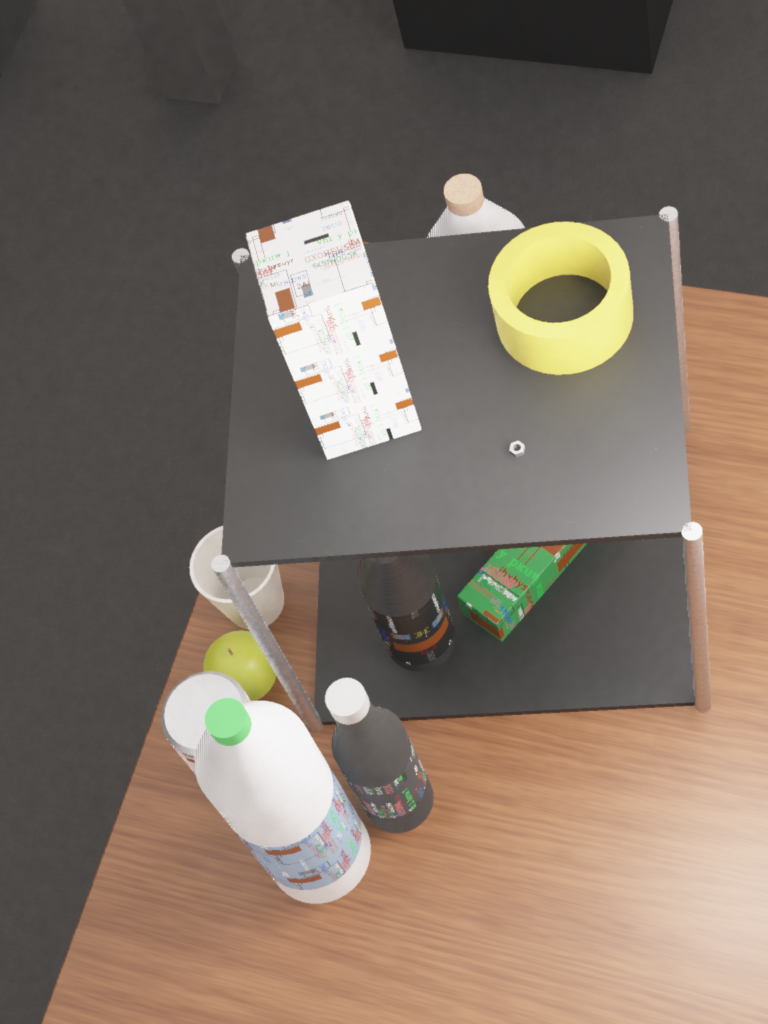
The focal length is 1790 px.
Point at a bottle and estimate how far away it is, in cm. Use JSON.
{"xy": [378, 759], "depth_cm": 137.6}
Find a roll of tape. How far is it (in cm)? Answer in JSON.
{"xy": [556, 259], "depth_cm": 133.5}
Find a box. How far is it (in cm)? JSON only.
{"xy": [333, 329], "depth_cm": 117.9}
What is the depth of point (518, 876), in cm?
147.2
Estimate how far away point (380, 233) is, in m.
2.673
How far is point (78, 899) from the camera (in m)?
2.266
